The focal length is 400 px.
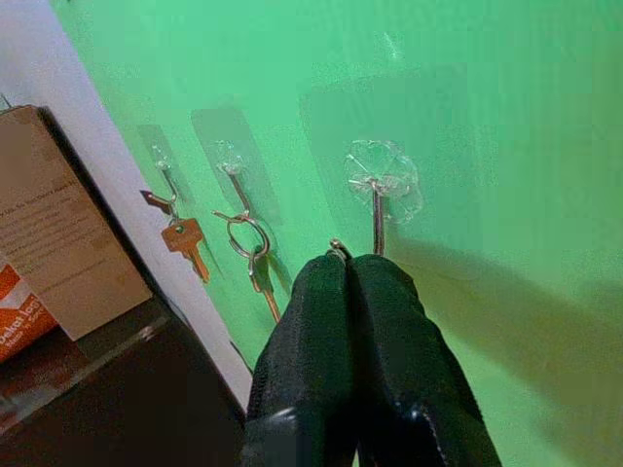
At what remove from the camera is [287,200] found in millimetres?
148

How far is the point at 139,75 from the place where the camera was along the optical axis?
0.669ft

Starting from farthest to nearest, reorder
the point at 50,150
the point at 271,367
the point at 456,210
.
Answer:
the point at 50,150 → the point at 456,210 → the point at 271,367

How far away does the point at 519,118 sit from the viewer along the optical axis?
2.73 inches

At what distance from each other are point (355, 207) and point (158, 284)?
2.289 ft

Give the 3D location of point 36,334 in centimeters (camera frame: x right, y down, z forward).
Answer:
(-52.5, 19.9, 75.3)

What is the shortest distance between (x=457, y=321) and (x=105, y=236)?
2.354 ft

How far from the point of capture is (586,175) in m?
0.07

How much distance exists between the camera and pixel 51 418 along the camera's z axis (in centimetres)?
62.2

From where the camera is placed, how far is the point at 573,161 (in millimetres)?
67

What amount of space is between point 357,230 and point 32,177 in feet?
2.29

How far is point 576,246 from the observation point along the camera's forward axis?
2.88 inches

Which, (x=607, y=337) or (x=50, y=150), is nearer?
(x=607, y=337)

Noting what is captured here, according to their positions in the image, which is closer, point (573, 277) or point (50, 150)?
point (573, 277)

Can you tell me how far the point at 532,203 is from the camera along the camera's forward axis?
0.08m

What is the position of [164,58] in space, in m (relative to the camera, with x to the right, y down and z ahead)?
(-0.062, -0.074, 0.168)

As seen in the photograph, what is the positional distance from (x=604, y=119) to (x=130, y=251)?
0.78 metres

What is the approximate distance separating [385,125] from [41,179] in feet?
2.35

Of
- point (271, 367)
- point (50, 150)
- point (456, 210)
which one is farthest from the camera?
point (50, 150)

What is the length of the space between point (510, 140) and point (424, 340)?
0.04 m

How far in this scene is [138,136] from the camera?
0.27 m

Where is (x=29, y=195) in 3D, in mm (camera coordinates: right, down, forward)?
(-457, -58, 639)
